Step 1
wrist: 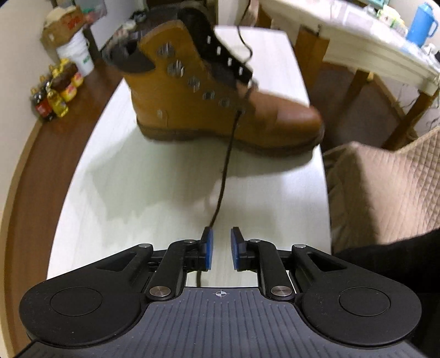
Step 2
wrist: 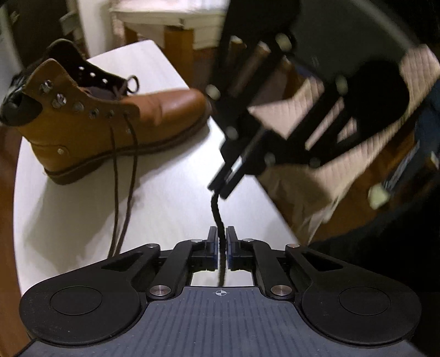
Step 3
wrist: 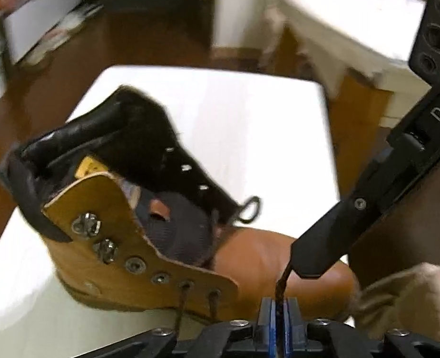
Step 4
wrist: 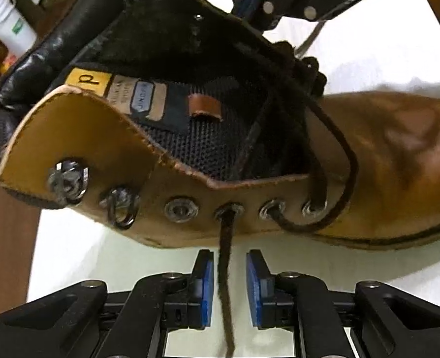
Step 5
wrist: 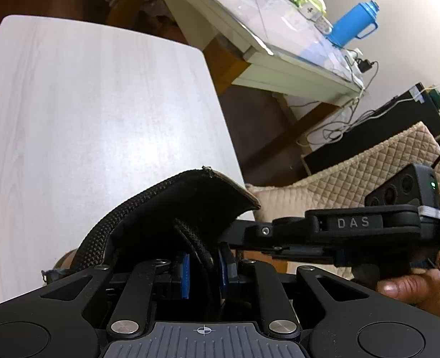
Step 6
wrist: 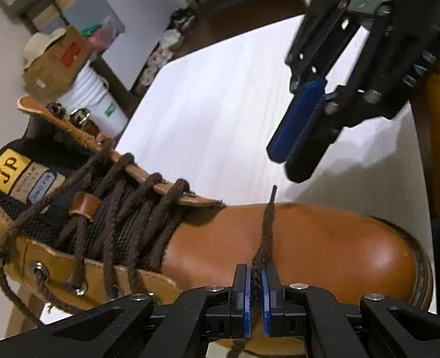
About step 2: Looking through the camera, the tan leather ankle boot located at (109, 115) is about 18.7 centimetres away.
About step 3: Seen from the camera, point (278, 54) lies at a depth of 115.3 centimetres.
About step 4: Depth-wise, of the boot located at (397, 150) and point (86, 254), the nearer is the boot located at (397, 150).
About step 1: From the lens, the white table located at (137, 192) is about 24.9 centimetres away.
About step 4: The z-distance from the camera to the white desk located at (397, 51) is 25.8 centimetres.
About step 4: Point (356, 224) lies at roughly 18.0 centimetres from the camera.
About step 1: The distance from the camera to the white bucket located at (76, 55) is 122.3 centimetres.
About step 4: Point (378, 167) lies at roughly 17.3 centimetres from the camera.
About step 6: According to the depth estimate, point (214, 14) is 273.6 centimetres from the camera.
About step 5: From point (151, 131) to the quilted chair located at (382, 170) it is 78.7 centimetres.
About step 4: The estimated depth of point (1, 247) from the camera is 110.0 centimetres.
